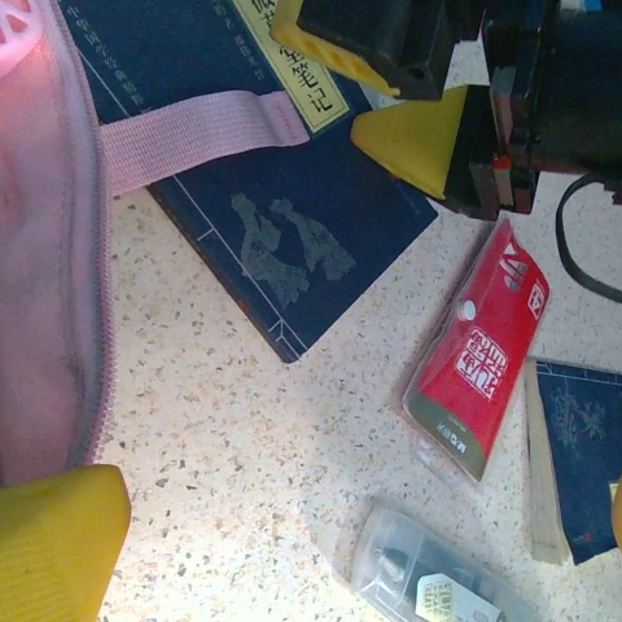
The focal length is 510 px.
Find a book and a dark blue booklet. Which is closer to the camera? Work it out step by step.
Book: pixel (596, 424), depth ≈ 37.5 cm
Dark blue booklet: pixel (297, 227), depth ≈ 24.0 cm
Compare the depths: 24.0 < 37.5
Closer to the camera: dark blue booklet
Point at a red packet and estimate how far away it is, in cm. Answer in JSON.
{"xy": [463, 381], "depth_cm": 29.4}
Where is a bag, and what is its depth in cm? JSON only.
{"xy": [34, 167], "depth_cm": 13.5}
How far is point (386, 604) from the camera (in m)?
0.23
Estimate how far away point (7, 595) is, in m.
0.06
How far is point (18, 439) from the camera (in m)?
0.12
